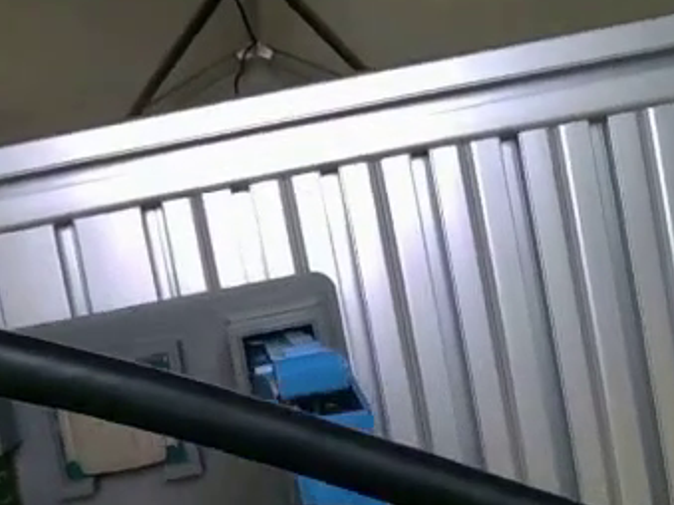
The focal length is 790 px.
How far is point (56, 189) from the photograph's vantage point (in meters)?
0.34

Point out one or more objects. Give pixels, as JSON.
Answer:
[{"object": "black cable", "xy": [24, 364]}]

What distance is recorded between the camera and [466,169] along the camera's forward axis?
359 millimetres

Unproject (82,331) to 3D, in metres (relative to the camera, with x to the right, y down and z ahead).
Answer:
(-0.110, 0.034, 0.328)

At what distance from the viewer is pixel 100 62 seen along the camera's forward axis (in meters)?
1.19

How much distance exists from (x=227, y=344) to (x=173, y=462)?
0.06 m

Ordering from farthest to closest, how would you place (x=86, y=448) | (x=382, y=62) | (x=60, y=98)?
(x=382, y=62) > (x=60, y=98) > (x=86, y=448)

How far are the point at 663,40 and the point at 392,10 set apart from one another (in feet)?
3.07

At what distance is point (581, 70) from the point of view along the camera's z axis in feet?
1.20

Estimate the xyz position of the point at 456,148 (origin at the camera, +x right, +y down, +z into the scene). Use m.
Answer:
(0.052, -0.045, 0.358)

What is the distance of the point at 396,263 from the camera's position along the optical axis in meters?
0.35

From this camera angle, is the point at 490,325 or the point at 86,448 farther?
the point at 490,325

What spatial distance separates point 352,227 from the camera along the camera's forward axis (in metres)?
0.35

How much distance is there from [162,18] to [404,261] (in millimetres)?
969

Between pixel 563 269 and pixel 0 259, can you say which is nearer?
pixel 0 259

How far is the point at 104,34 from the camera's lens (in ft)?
3.92

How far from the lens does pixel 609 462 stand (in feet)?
1.18

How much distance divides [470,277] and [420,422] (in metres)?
0.07
